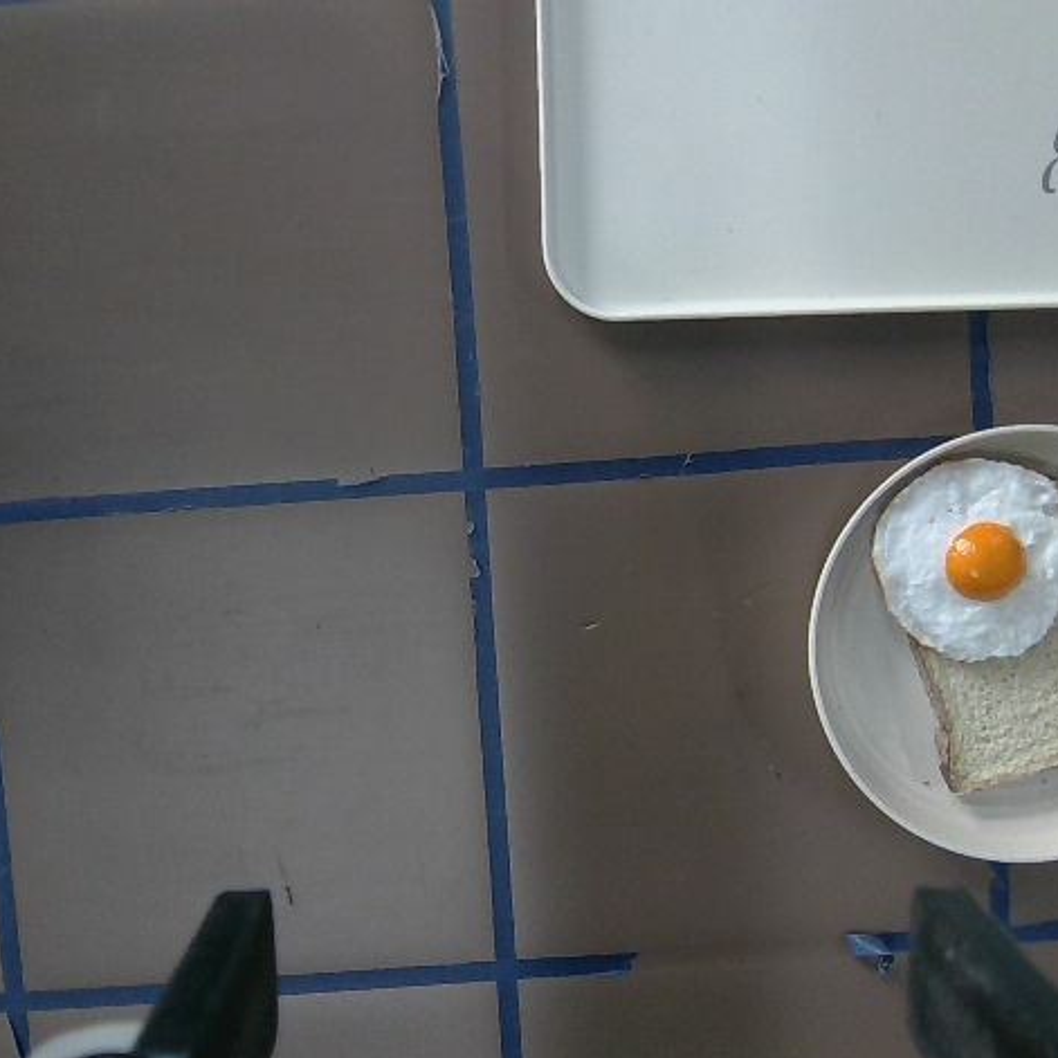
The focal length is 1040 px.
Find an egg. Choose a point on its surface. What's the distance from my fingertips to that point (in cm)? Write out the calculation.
Where the fingertips would meet: at (583, 916), depth ≈ 16.0 cm
Egg: at (978, 540), depth ≈ 45.6 cm
Ahead = object depth - fingertip depth = 45.6 - 16.0 = 29.6 cm
Right of the fingertips ≈ 19.6 cm
Down from the fingertips ≈ -5.9 cm
Total distance = √(ahead² + right² + down²) = √(29.6² + 19.6² + (-5.9)²) = 36.0 cm
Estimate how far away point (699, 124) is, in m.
0.478
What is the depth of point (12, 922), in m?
0.503
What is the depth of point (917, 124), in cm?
47.8
